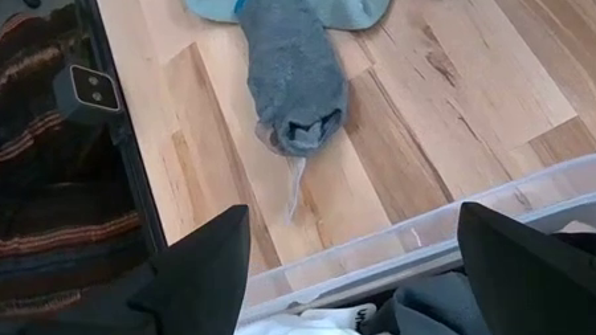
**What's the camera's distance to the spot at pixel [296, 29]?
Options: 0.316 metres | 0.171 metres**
0.316 metres

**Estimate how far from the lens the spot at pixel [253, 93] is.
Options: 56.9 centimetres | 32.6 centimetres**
32.6 centimetres

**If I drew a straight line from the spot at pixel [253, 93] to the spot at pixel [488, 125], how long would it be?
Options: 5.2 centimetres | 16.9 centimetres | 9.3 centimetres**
16.9 centimetres

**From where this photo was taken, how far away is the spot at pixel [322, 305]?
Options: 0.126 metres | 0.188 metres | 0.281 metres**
0.188 metres

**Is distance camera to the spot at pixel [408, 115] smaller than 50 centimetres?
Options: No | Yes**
Yes

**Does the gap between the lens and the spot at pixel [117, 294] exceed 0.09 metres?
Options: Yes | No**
No

